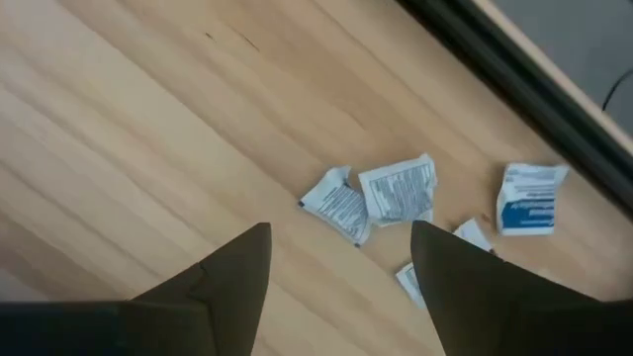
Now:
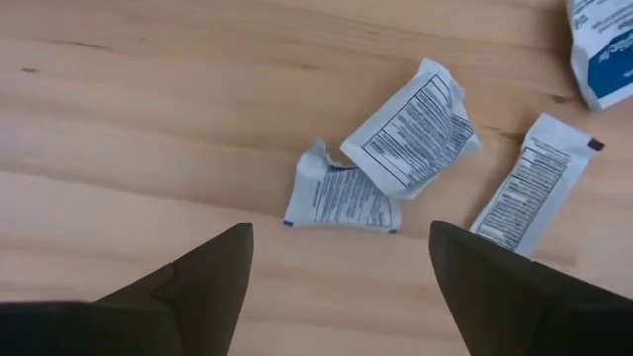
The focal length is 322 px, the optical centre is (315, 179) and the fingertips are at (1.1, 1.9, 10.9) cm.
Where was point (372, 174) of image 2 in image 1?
[368, 200]
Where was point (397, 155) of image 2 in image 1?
[385, 196]
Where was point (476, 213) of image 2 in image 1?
[406, 263]
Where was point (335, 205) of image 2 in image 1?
[336, 207]
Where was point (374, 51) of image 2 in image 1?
[399, 134]
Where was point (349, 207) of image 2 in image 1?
[342, 213]
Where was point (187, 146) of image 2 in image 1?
[266, 124]
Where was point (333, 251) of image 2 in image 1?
[316, 238]
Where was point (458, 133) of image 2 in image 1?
[423, 203]
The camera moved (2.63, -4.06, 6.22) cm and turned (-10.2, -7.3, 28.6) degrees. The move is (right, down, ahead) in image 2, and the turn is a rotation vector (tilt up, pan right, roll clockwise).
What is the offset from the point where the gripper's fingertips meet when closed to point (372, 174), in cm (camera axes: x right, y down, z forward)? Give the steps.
In image 1: (368, 200)
Lens distortion: small
Corrected for the turn = (368, 200) rotated by (10.2, 7.3, -28.6) degrees = (400, 105)
Disparity in y = 105 - 174 = -69 px
Pixels from centre = 105 - 179 = -74 px
Depth = (focal length * move down - pixels from centre * move ahead) / disparity = (322 * (-4.06) - (-74) * 6.22) / (-69) = (-1307.32 - (-460.28)) / (-69) = -847.04 / (-69) = 12.3 cm
Right of the camera = (x - centre x) * depth / focal length = (372 - 315) * 12.3 / 322 = 2.2 cm
Down from the camera = (y - centre y) * depth / focal length = (174 - 179) * 12.3 / 322 = -0.2 cm
Offset = (right, down, depth) - fingertips = (2.2, -0.2, 12.3) - (1.1, 1.9, 10.9) = (1.1, -2.1, 1.4) cm
Would the fingertips close on that exact spot? no
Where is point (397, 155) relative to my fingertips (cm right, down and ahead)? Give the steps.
In image 1: (385, 196)
Lens distortion: small
Corrected for the turn = (385, 196) rotated by (10.2, 7.3, -28.6) degrees = (414, 92)
Disparity in y = 92 - 155 = -63 px
Pixels from centre = 92 - 179 = -87 px
Depth = (focal length * move down - pixels from centre * move ahead) / disparity = (322 * (-4.06) - (-87) * 6.22) / (-63) = (-1307.32 - (-541.14)) / (-63) = -766.18 / (-63) = 12.2 cm
Right of the camera = (x - centre x) * depth / focal length = (397 - 315) * 12.2 / 322 = 3.1 cm
Down from the camera = (y - centre y) * depth / focal length = (155 - 179) * 12.2 / 322 = -0.9 cm
Offset = (right, down, depth) - fingertips = (3.1, -0.9, 12.2) - (1.1, 1.9, 10.9) = (2.0, -2.8, 1.3) cm
Would the fingertips close on that exact spot? no
